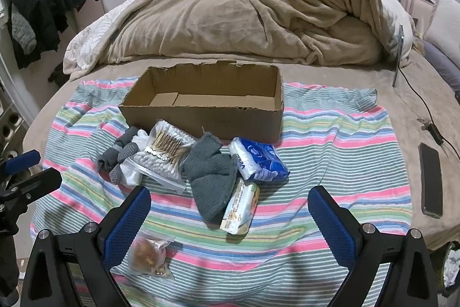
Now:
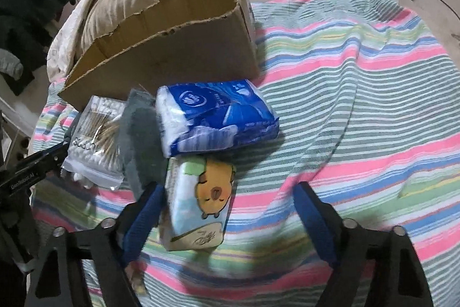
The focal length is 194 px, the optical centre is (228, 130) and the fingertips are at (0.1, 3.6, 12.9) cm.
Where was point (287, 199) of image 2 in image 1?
[291, 210]
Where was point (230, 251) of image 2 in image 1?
[255, 236]
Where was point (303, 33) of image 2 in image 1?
[305, 116]
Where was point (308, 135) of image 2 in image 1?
[301, 181]
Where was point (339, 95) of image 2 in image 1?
[320, 161]
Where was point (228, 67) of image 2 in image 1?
[264, 135]
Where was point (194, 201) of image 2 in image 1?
[250, 206]
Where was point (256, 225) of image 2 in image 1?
[271, 221]
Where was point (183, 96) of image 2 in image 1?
[249, 148]
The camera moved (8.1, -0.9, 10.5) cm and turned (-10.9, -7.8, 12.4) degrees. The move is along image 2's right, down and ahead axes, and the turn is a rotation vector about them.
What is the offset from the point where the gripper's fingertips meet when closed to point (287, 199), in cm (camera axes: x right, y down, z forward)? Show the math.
In image 1: (291, 210)
Lens distortion: too large to triangulate
Depth ~ 11.1 cm
Right of the camera ~ 3.7 cm
Down from the camera ~ 4.3 cm
Offset = (right, down, depth) - fingertips = (3.7, 4.3, 11.1) - (0.1, 3.6, 12.9) = (3.6, 0.7, -1.8) cm
Between the fingers? maybe
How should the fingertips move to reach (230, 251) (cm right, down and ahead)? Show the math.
In image 1: (255, 236)
Lens distortion: significant, but it mostly cancels in the depth
Corrected for the turn = (255, 236) rotated by (10.9, 7.8, -12.4) degrees = (297, 185)
Shift in x = 297 - 230 = 67 px
Pixels from centre = 297 - 228 = 69 px
Depth = (focal length * move right - pixels from centre * move ahead) / shift = (194 * 8.1 - 69 * 10.5) / 67 = (1571.4 - 724.5) / 67 = 846.9 / 67 = 12.6 cm
Right of the camera ~ 0.2 cm
Down from the camera ~ 9.1 cm
Offset = (right, down, depth) - fingertips = (0.2, 9.1, 12.6) - (0.1, 3.6, 12.9) = (0.1, 5.5, -0.3) cm
Between the fingers? no
